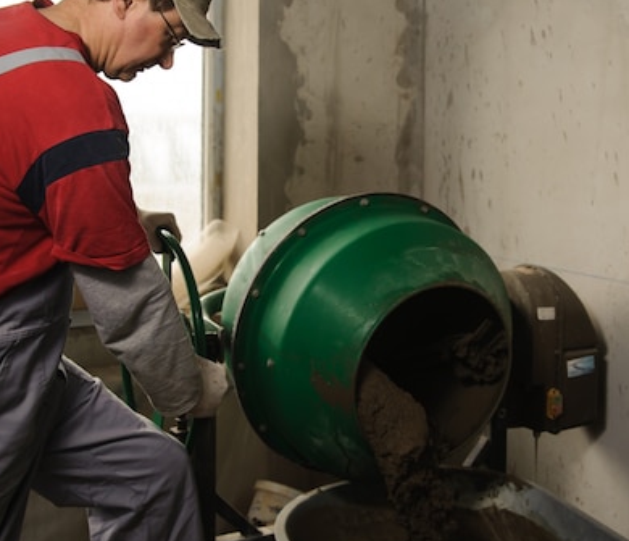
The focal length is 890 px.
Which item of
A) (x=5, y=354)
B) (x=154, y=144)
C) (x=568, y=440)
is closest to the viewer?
(x=5, y=354)

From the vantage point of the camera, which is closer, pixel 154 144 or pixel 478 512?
pixel 478 512

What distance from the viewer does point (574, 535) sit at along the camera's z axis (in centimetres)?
168

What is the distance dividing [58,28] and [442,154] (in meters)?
1.50

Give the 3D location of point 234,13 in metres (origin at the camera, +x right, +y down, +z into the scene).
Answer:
(-0.24, -0.76, 2.67)

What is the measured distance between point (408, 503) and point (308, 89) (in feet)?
4.72

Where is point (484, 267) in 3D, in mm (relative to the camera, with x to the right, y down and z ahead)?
(324, -6, 1701)

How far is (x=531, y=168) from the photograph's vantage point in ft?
7.67

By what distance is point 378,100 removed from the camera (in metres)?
2.77

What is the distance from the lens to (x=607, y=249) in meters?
2.10

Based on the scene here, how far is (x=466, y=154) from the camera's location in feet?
8.53

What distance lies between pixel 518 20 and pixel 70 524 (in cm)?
176

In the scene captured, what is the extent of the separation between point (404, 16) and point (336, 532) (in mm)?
1674

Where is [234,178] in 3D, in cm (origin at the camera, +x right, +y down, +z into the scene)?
(-24, -28, 272)

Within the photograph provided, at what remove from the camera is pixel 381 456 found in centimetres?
157

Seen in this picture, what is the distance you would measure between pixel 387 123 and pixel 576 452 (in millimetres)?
1154

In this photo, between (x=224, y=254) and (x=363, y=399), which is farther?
(x=224, y=254)

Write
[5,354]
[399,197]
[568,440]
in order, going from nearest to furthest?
[5,354] < [399,197] < [568,440]

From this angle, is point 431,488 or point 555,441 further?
point 555,441

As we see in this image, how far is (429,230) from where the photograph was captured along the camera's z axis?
1659mm

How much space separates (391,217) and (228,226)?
3.59 ft

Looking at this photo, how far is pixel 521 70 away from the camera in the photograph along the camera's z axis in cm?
235

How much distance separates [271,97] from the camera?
2603 mm
